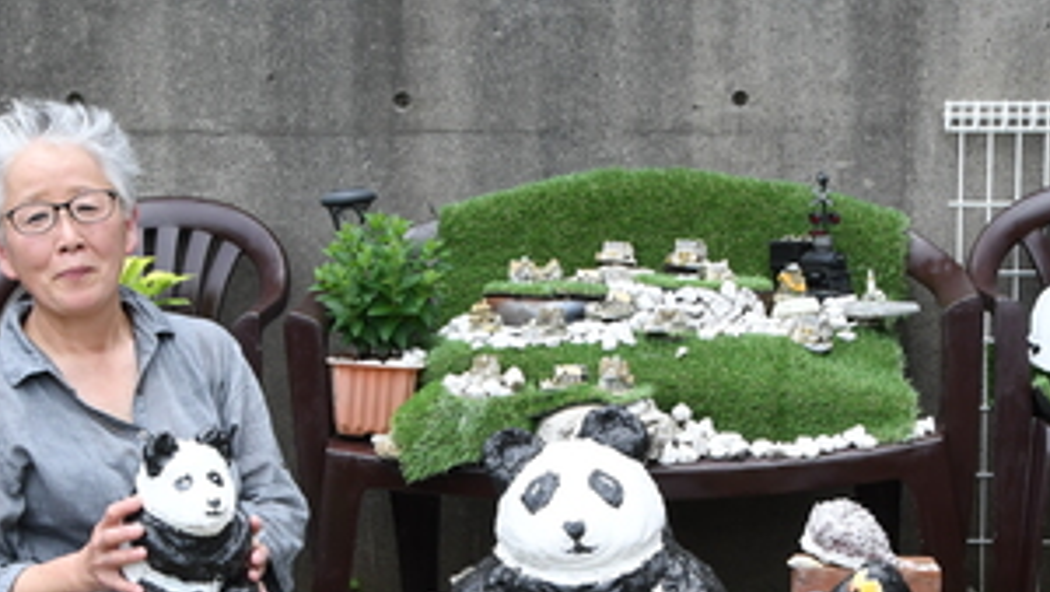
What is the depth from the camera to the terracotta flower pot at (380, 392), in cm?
445.7
